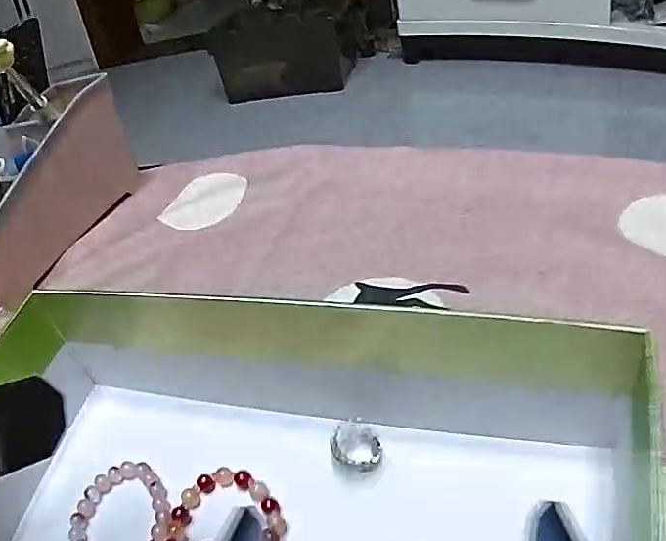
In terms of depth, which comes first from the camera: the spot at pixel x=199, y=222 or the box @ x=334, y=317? The box @ x=334, y=317
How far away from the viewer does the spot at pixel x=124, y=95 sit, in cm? Approximately 211.5 cm
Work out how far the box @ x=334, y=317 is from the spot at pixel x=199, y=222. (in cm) Approximately 22.6 cm
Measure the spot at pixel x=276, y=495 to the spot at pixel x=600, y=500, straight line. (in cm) Approximately 13.5 cm
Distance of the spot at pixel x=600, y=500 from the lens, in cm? Approximately 20.7 cm
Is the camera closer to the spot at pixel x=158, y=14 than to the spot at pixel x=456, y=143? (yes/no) No
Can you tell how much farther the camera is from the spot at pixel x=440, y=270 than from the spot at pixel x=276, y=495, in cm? Approximately 9.4 cm
